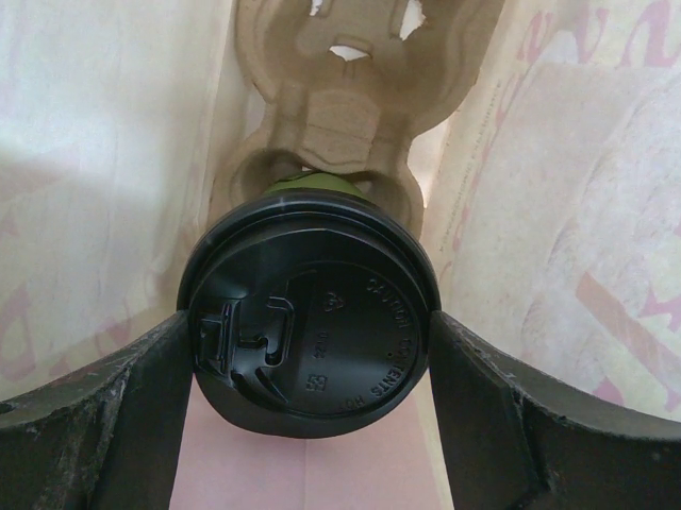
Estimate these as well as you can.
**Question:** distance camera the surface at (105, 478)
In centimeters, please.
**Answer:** 7.9 centimeters

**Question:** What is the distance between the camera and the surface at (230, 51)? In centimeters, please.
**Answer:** 21.3 centimeters

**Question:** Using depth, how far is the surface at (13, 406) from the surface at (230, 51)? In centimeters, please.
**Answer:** 18.4 centimeters

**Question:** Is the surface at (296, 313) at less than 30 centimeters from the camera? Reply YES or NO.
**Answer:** YES

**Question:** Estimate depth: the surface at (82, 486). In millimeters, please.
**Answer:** 71 millimeters

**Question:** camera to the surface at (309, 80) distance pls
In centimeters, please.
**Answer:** 22.6 centimeters

